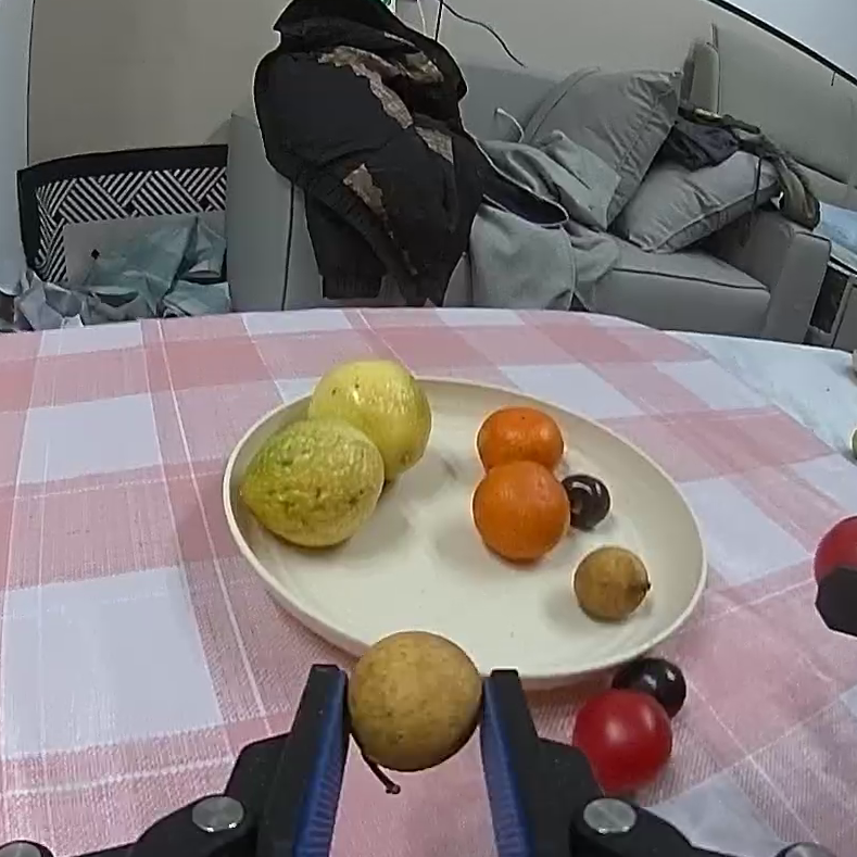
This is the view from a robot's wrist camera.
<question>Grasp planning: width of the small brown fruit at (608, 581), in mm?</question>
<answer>That'd be about 28 millimeters.</answer>
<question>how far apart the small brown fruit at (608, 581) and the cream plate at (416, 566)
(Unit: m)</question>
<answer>Straight line: 0.075 meters.</answer>
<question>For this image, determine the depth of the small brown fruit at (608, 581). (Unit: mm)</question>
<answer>239 millimeters.</answer>
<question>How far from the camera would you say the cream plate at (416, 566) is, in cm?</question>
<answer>Its depth is about 26.5 centimeters.</answer>
